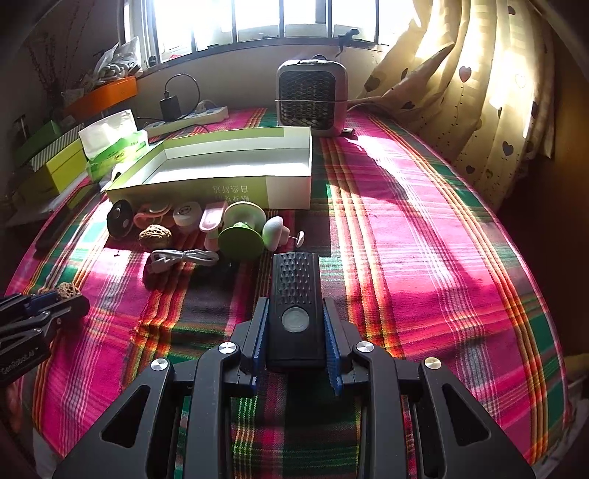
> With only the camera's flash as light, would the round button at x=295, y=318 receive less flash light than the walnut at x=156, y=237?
no
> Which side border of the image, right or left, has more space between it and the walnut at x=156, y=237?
right
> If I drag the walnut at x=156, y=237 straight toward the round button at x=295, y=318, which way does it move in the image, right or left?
right
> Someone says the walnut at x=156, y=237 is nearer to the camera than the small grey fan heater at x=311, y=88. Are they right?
yes
